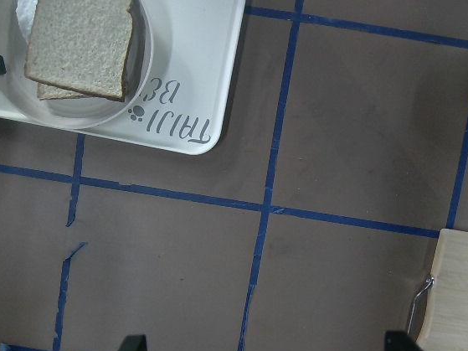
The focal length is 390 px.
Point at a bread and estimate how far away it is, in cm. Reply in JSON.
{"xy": [77, 54], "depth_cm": 43.5}
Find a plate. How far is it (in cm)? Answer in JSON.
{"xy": [86, 112], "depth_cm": 48.4}
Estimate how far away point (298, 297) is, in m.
0.51
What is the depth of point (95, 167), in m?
0.49
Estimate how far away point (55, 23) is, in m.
0.43
